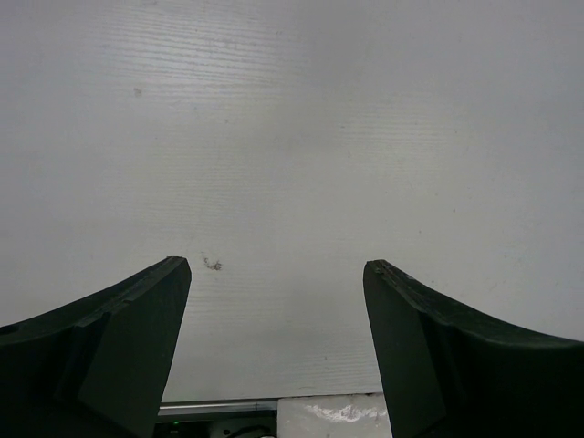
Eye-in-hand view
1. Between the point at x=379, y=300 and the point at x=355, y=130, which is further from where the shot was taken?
the point at x=355, y=130
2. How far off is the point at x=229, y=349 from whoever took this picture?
13.4 in
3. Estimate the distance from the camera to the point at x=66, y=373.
2.7 in
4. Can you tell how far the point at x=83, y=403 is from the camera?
2.9 in
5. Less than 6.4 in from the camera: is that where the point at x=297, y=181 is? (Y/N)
N
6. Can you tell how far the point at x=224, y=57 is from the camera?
11.6 in
